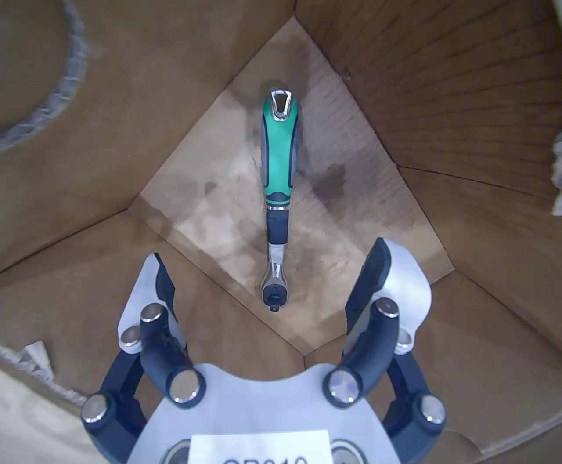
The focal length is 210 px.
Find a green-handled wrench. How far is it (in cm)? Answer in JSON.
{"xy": [279, 120], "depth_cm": 15.5}
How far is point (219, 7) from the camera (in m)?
0.087
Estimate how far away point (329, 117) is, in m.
0.175
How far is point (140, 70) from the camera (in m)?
0.085
